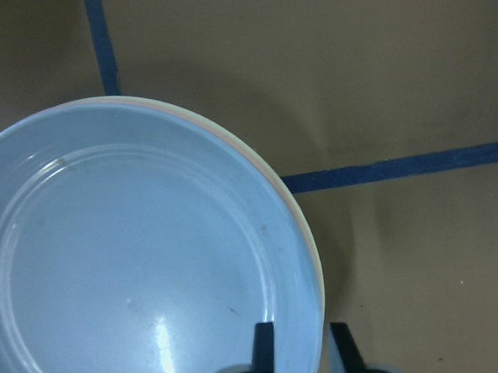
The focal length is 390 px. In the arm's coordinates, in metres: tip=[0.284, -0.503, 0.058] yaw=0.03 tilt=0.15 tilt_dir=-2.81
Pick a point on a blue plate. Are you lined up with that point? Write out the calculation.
Blue plate: at (141, 273)
Spot straight below the gripper: (305, 321)
Offset right in the picture ≈ -0.089 m
Offset up in the picture ≈ 0.016 m
Picture right, in the arm's axes = (cos(yaw), sin(yaw)) = (cos(0.03), sin(0.03)) = (1.000, 0.030)
Picture up, in the arm's axes = (-sin(yaw), cos(yaw)) = (-0.030, 1.000)
Move = offset right · picture right + offset up · picture up = -0.089 · (1.000, 0.030) + 0.016 · (-0.030, 1.000) = (-0.089, 0.013) m
Target = tip + move = (0.284, -0.503) + (-0.089, 0.013) = (0.195, -0.490) m
Length of the move = √((-0.089)² + 0.013²) = 0.090 m
Lined up (within 0.02 m)? 0.090 ≥ 0.02, so no
